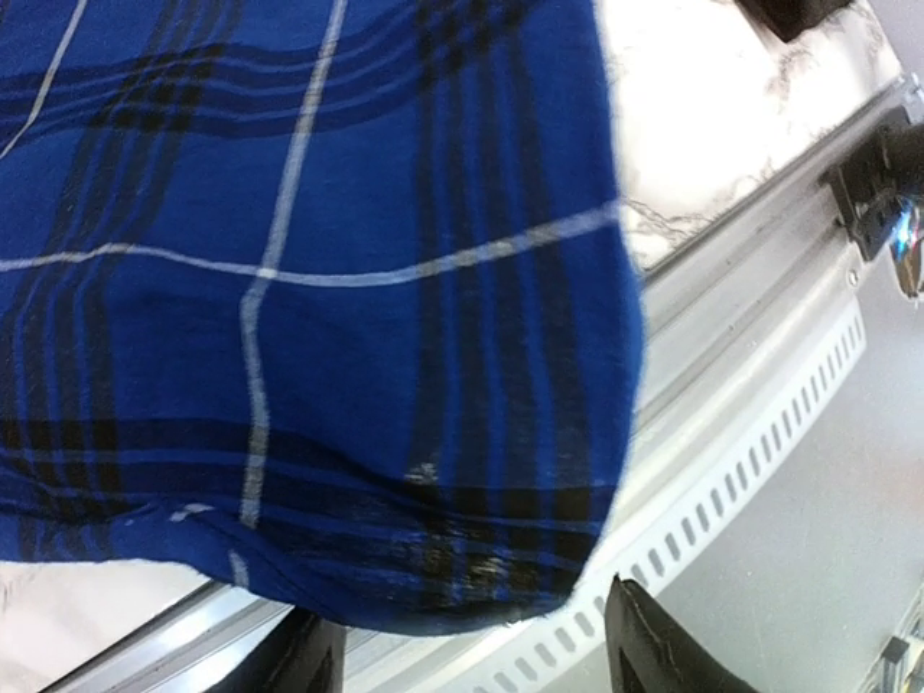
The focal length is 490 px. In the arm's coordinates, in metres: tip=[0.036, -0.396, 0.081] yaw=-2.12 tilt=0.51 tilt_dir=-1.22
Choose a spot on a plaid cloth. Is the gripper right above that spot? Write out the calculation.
Plaid cloth: at (322, 321)
Spot straight below the gripper: (408, 506)
Error right in the picture ≈ -0.026 m
Error up in the picture ≈ 0.063 m
Picture right, in the arm's axes = (cos(yaw), sin(yaw)) = (cos(-2.12), sin(-2.12)) = (-0.522, -0.853)
Picture up, in the arm's axes = (-sin(yaw), cos(yaw)) = (0.853, -0.522)
Move = error right × picture right + error up × picture up = -0.026 × (-0.522, -0.853) + 0.063 × (0.853, -0.522) = (0.067, -0.011) m
New position = tip + move = (0.036, -0.396) + (0.067, -0.011) = (0.103, -0.407) m
Length of the move = √(0.067² + (-0.011)²) = 0.068 m
Lined up (within 0.02 m)? 0.068 ≥ 0.02, so no
